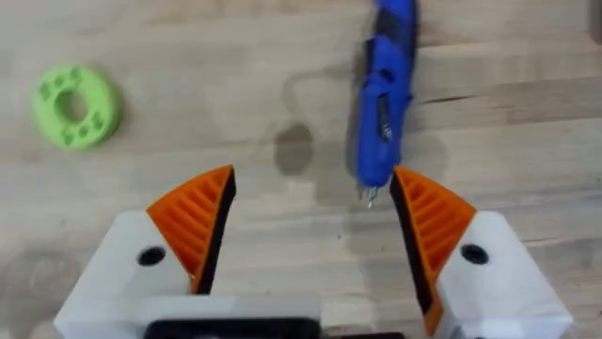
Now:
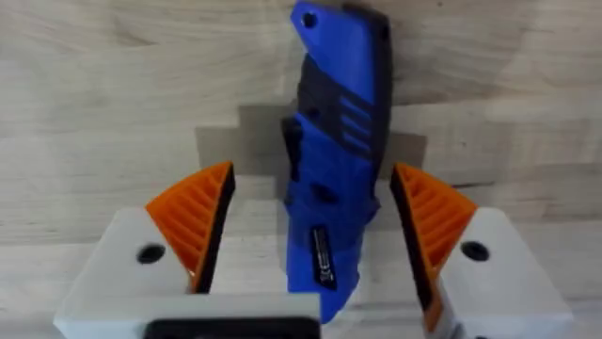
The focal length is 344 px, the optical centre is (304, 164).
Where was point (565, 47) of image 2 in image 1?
[500, 18]
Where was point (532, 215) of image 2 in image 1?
[507, 122]
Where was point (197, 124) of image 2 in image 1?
[307, 61]
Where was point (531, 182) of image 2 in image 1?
[501, 98]
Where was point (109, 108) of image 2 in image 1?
[260, 51]
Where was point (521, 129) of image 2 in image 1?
[487, 63]
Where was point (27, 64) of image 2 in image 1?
[223, 26]
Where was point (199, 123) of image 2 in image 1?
[309, 60]
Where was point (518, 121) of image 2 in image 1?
[485, 59]
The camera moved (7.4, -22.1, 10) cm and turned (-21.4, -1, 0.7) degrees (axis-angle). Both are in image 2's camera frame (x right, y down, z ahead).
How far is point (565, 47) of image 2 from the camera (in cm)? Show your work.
Same point in image 1: (500, 18)
Lens distortion: small
Without the rotation = (500, 18) rotated by (21.4, 1, -0.7) degrees = (564, -180)
Parallax in y = -180 - 47 = -227 px
Pixels from centre = -180 - 164 = -344 px
Depth = (focal length * move down - pixels from centre * move ahead) / parallax = (344 * (-22.1) - (-344) * 10) / (-227) = (-7602.4 - (-3440)) / (-227) = -4162.4 / (-227) = 18.3 cm
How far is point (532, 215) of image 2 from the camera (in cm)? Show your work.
Same point in image 1: (507, 122)
Lens distortion: small
Without the rotation = (507, 122) rotated by (21.4, 1, -0.7) degrees = (541, -26)
Parallax in y = -26 - 215 = -241 px
Pixels from centre = -26 - 164 = -190 px
Depth = (focal length * move down - pixels from centre * move ahead) / parallax = (344 * (-22.1) - (-190) * 10) / (-241) = (-7602.4 - (-1900)) / (-241) = -5702.4 / (-241) = 23.7 cm
